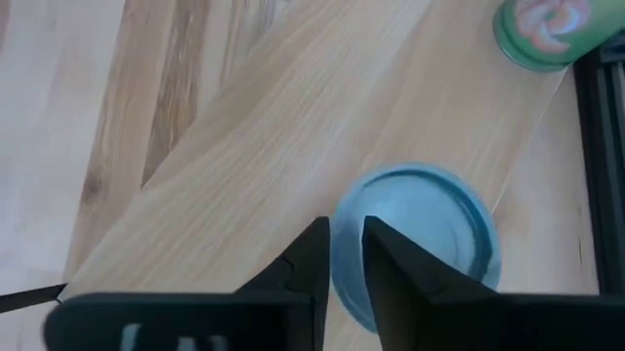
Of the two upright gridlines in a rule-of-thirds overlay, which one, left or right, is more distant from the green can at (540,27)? left
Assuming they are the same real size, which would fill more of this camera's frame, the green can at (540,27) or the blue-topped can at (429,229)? the blue-topped can
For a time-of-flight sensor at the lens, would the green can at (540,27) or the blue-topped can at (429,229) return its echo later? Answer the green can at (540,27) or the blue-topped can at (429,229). the green can
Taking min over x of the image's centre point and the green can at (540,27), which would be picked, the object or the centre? the centre
